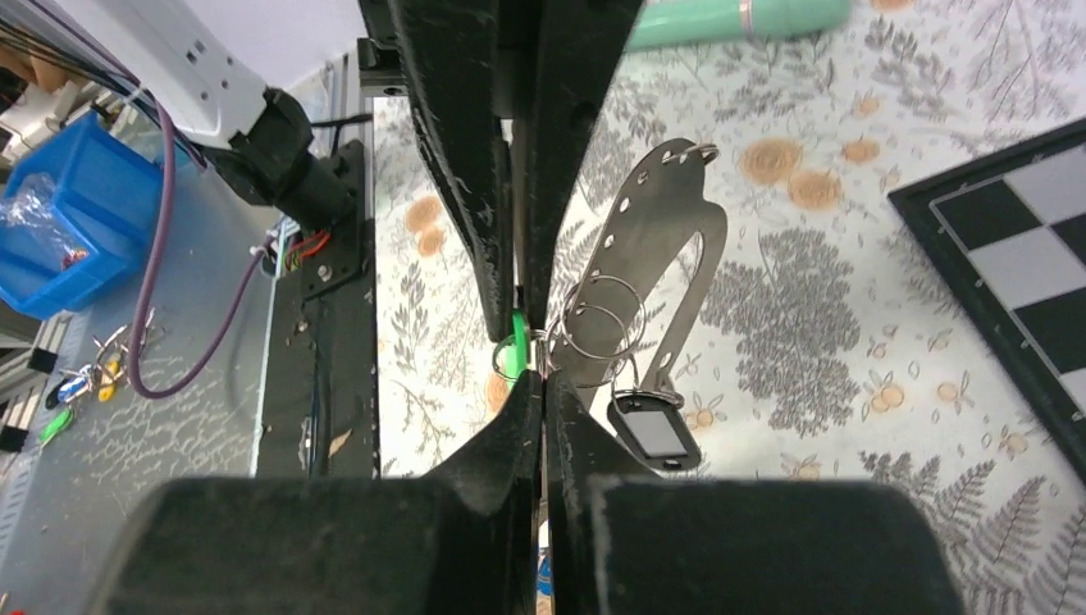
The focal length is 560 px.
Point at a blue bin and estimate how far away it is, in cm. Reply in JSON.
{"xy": [106, 195], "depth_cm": 70.7}
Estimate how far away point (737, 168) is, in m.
0.390
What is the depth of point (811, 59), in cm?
40.5
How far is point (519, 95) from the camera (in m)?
0.138
